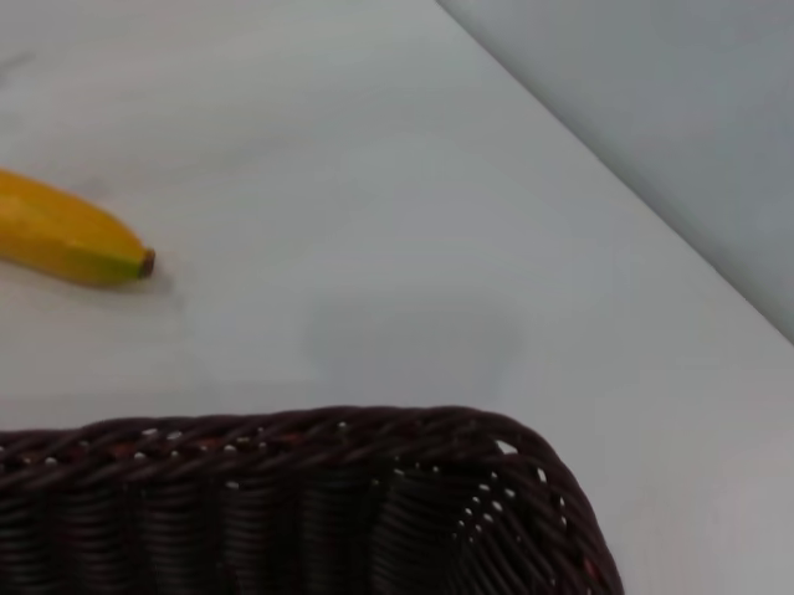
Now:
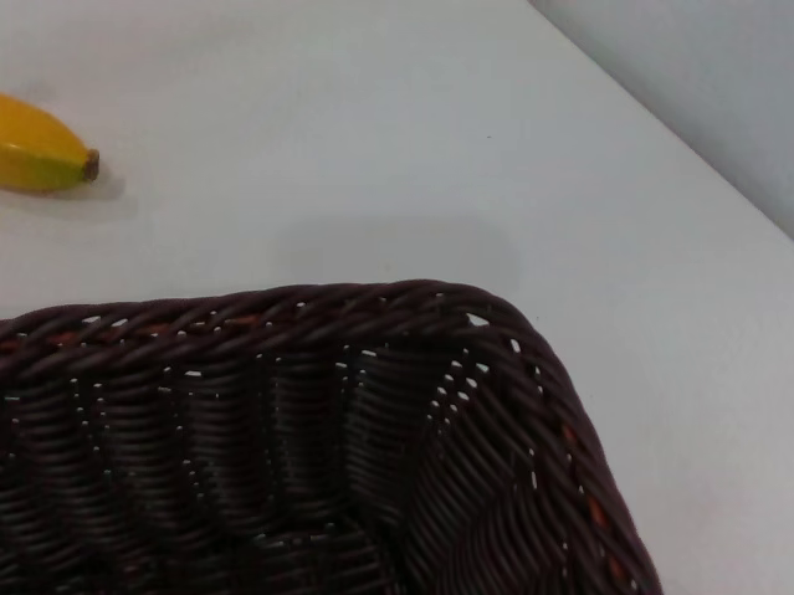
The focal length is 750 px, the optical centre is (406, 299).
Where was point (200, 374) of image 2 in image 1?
[238, 486]
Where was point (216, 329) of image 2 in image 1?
[261, 445]
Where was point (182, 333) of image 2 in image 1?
[229, 448]
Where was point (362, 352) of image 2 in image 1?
[394, 471]
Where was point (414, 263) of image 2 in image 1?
[442, 368]
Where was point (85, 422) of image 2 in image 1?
[129, 525]
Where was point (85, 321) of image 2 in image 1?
[143, 432]
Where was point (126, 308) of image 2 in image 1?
[182, 422]
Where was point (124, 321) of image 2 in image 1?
[179, 434]
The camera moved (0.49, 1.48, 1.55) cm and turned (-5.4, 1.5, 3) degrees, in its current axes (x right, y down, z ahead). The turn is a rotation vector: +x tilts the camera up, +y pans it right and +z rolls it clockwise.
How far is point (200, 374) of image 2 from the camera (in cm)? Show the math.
In image 1: (238, 486)
Lens distortion: small
Corrected for the turn = (238, 486) rotated by (5.4, -1.5, -3) degrees = (229, 422)
Shift in y = 422 − 374 = 48 px
Pixels from centre = 422 − 299 = 123 px
Depth = (focal length × move down − pixels from centre × move ahead) / shift = (750 × 1.48 − 123 × 1.55) / 48 = (1110 − 190.65) / 48 = 919.35 / 48 = 19.2 cm
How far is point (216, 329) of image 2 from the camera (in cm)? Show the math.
In image 1: (261, 445)
Lens distortion: small
Corrected for the turn = (261, 445) rotated by (5.4, -1.5, -3) degrees = (249, 381)
Shift in y = 381 − 329 = 52 px
Pixels from centre = 381 − 299 = 82 px
Depth = (focal length × move down − pixels from centre × move ahead) / shift = (750 × 1.48 − 82 × 1.55) / 52 = (1110 − 127.1) / 52 = 982.9 / 52 = 18.9 cm
